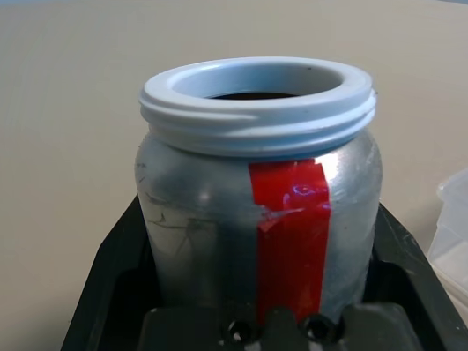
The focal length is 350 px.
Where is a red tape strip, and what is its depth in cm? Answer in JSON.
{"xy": [292, 188], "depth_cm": 6.4}
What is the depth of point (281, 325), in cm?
6.0
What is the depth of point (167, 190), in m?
0.069
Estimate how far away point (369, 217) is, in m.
0.074
